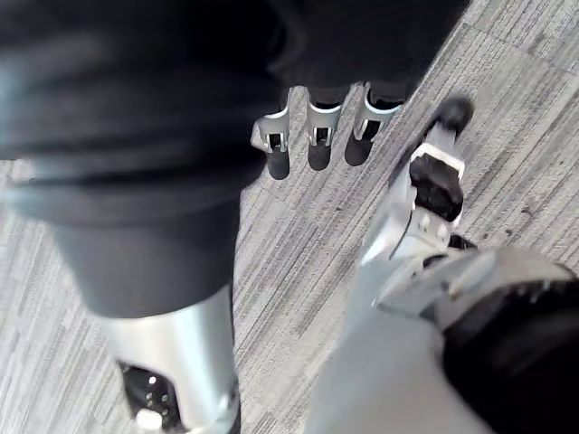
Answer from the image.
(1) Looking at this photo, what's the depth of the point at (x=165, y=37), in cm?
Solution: 4.4
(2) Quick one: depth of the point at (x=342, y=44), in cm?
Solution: 6.1
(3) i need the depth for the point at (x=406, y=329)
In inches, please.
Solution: 5.3
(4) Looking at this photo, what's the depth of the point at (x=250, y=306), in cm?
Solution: 65.4
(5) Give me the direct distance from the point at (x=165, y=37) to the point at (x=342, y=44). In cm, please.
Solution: 3.8
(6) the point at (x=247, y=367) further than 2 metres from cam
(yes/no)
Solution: No.
